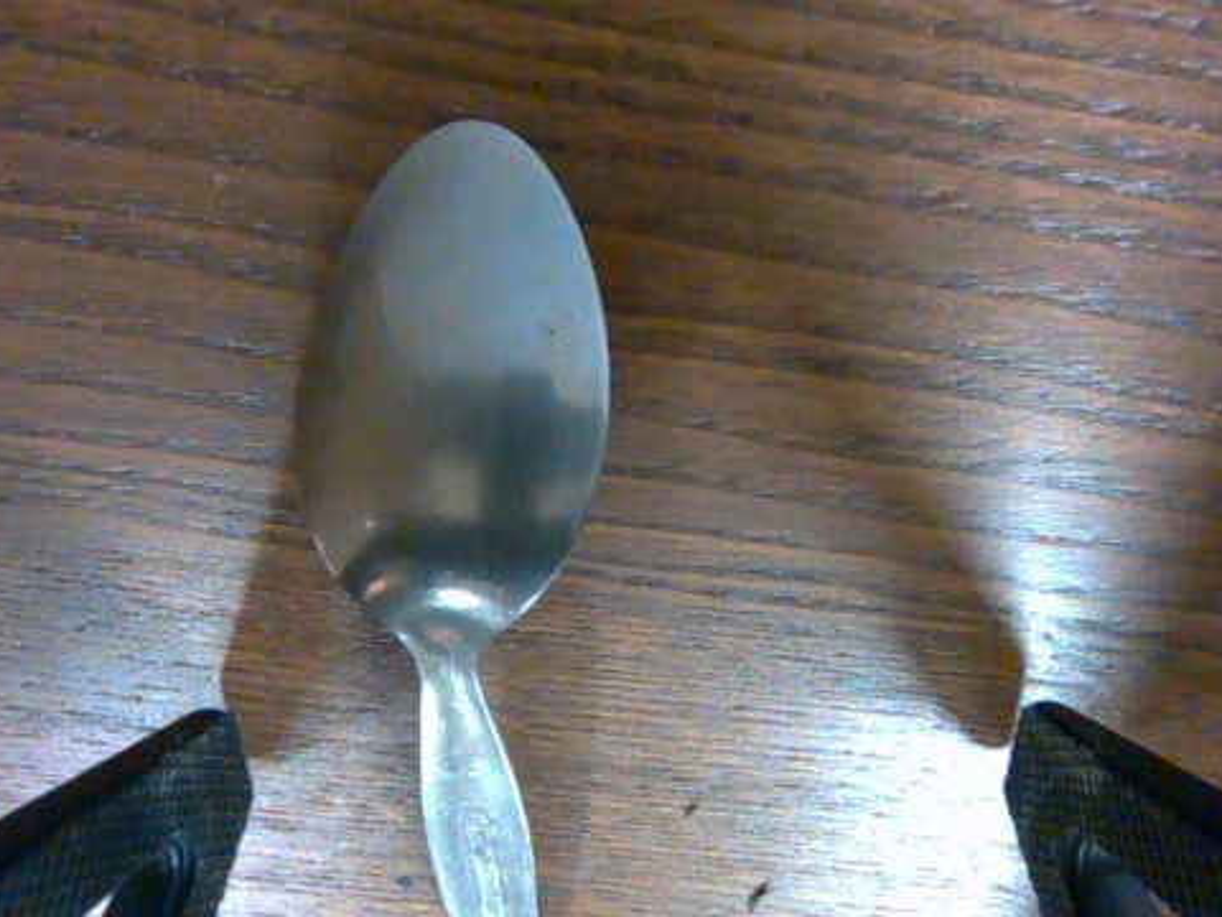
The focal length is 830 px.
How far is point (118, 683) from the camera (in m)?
0.096
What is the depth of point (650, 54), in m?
0.070
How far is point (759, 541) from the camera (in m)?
0.089
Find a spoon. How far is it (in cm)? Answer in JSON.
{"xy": [454, 390], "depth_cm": 7.4}
